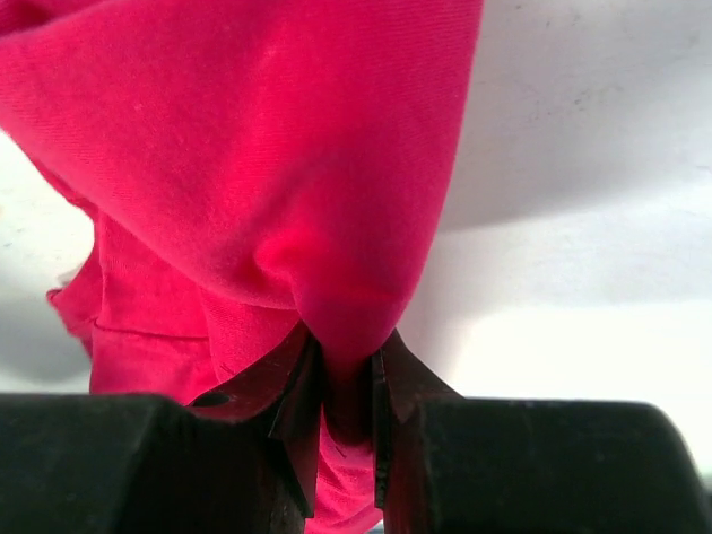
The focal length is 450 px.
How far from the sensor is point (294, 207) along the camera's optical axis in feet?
0.35

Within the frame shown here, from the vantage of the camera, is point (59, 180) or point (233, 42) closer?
point (233, 42)

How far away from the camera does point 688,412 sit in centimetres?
22.9

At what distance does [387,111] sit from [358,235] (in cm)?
2.8

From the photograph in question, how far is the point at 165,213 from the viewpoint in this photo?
0.391 ft

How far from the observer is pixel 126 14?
0.10 metres

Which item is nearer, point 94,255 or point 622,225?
point 622,225

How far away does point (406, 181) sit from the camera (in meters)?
0.10

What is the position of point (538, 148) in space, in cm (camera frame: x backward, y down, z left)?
(-14.5, -3.9, -6.0)

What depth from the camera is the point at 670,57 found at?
0.12 meters

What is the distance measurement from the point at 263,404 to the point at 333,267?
42 millimetres

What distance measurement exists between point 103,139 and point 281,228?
0.06 m

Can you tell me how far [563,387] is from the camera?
22.4 centimetres

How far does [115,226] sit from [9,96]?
0.07 metres

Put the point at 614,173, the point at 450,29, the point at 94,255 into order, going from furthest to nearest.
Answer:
the point at 94,255
the point at 614,173
the point at 450,29

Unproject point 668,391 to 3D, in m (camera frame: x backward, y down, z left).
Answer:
(-0.219, 0.063, -0.158)

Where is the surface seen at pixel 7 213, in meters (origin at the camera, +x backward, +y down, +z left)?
(-0.184, -0.022, 0.144)

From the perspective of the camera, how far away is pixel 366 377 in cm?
11.4

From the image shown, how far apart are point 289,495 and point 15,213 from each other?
182 mm

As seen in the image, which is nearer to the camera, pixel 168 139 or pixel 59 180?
pixel 168 139

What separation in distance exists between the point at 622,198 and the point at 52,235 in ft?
0.74

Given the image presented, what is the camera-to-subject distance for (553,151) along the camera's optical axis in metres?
0.14

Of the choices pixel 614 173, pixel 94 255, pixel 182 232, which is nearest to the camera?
pixel 182 232
